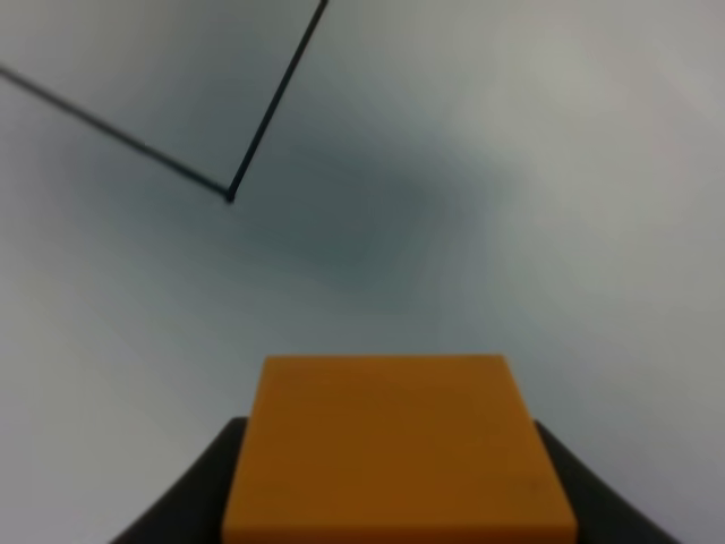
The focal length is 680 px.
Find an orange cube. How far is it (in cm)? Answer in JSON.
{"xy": [397, 455], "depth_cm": 9.5}
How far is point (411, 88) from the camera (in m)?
0.205
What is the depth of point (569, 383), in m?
0.231
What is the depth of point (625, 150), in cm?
20.7
